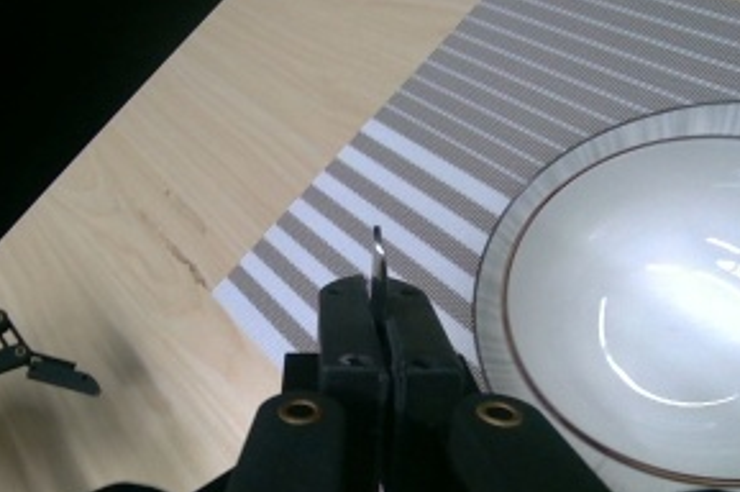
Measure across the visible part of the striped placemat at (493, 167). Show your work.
Actual span ~ 31.1 cm
Opposite edges: (249, 333), (737, 3)
Apparent span = sqrt((737 - 249)**2 + (333 - 3)**2) = 589 px
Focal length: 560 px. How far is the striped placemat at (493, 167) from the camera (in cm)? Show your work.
Distance from the camera = focal length * actual span / apparent span = 560 * 31.1 / 589 = 29.6 cm
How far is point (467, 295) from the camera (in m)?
0.28
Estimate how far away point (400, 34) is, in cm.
37.1
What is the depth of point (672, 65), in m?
0.28
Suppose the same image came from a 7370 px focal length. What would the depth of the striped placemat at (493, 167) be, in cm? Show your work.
Distance from the camera = focal length * actual span / apparent span = 7370 * 31.1 / 589 = 389.1 cm
